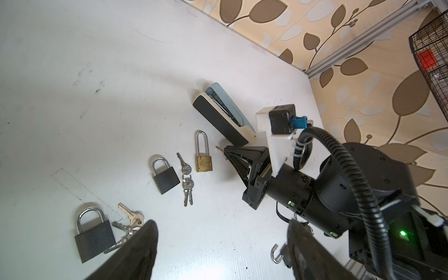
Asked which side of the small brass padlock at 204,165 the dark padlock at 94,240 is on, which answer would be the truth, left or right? left
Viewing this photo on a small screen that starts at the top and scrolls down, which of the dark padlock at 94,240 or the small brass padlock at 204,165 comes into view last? the dark padlock
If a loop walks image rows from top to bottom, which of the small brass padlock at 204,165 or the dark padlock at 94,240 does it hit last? the dark padlock
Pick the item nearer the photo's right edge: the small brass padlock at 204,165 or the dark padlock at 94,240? the small brass padlock
